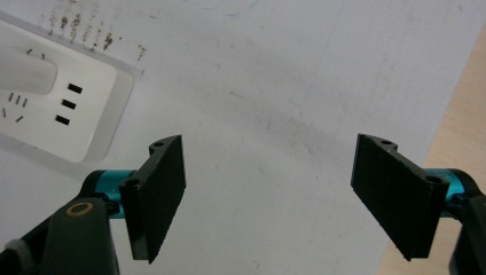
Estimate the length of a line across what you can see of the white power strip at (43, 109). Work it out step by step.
Real span ≈ 8.5 cm
Edges: (30, 143), (69, 48)
Apparent span = √((69 − 30)² + (143 − 48)²) = 103 px
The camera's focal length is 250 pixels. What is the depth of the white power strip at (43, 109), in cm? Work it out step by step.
Distance = focal length × real span / apparent span = 250 × 8.5 / 103 = 20.6 cm
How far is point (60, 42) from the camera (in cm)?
23.1
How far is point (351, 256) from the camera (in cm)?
22.6
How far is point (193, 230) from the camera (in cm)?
23.0
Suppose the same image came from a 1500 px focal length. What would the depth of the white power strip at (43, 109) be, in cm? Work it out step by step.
Distance = focal length × real span / apparent span = 1500 × 8.5 / 103 = 123.8 cm
